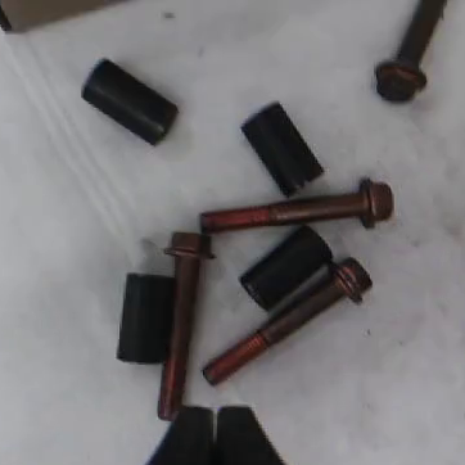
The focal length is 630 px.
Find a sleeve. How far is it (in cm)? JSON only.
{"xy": [143, 319], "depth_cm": 23.4}
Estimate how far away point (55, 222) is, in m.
0.248
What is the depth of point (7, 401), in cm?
24.7
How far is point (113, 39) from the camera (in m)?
0.248
